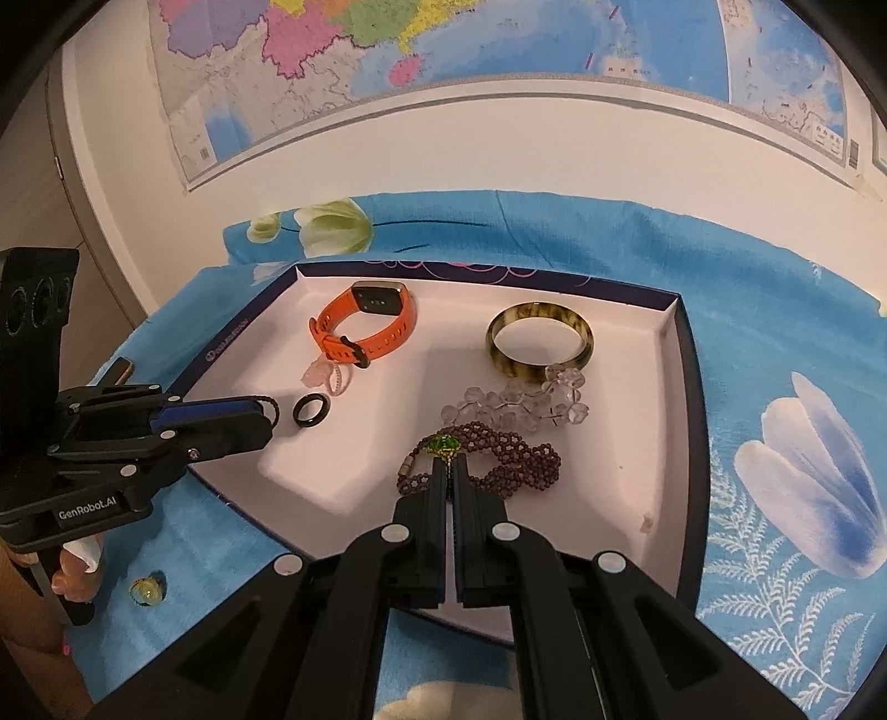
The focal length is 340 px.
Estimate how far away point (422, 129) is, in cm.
25.2
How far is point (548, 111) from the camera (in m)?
0.200
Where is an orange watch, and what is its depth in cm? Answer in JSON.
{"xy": [367, 296], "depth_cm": 22.5}
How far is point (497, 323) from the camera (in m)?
0.197
